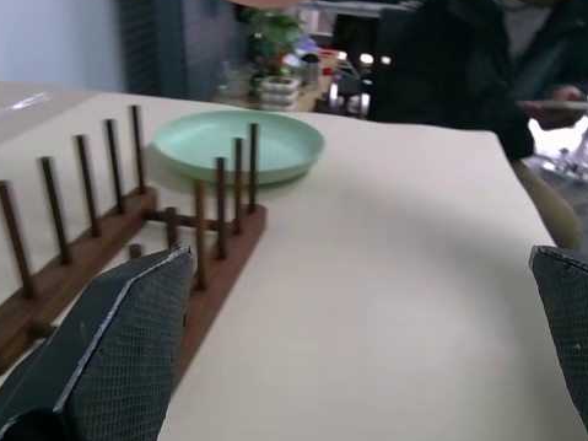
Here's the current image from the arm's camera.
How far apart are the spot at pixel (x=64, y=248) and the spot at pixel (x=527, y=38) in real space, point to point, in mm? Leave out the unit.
971
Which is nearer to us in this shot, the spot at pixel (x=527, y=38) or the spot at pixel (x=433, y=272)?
spot at pixel (x=433, y=272)
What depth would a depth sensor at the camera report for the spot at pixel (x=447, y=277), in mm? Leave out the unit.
377
